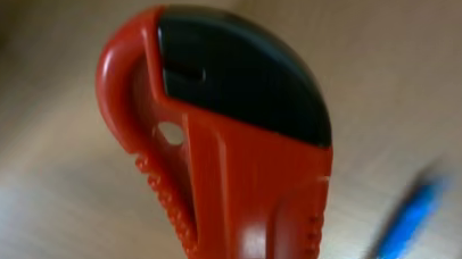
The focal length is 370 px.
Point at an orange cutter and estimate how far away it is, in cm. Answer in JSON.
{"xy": [198, 73], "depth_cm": 6.0}
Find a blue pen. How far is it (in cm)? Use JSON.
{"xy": [418, 207], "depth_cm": 20.8}
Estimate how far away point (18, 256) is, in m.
0.24
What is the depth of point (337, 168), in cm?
21.3
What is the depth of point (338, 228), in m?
0.22
